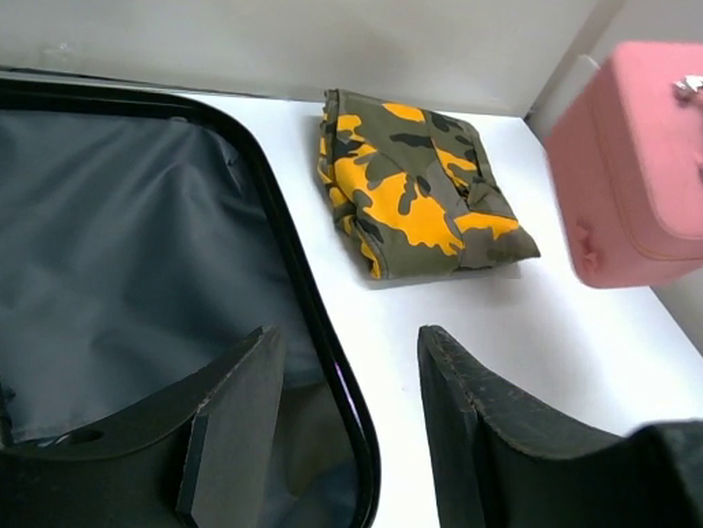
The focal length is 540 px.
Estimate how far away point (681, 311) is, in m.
0.841
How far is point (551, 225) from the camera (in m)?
0.831
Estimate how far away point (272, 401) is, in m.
0.135
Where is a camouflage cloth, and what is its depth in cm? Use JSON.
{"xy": [413, 186], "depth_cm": 65.8}
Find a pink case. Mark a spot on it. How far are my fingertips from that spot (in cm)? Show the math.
Where the fingertips would meet: pixel (348, 334), depth ~ 14.9 cm
Pink case: pixel (659, 166), depth ~ 42.2 cm
Ahead = object depth - fingertip depth = 42.2 - 14.9 = 27.3 cm
Right of the fingertips ~ 23.7 cm
Down from the fingertips ~ -10.3 cm
Distance = sqrt(ahead**2 + right**2 + down**2) = sqrt(27.3**2 + 23.7**2 + (-10.3)**2) = 37.6 cm
